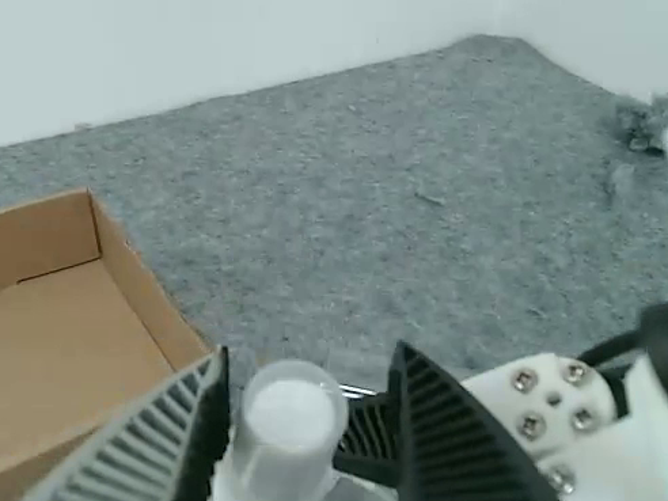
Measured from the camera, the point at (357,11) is 0.68 m away.
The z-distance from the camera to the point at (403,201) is 0.55 m.
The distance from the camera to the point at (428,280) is 0.48 m.
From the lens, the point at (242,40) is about 0.62 m away.
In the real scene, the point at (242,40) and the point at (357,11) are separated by 0.14 m, point to point.
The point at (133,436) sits 0.10 m from the camera.
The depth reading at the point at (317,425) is 0.12 m.
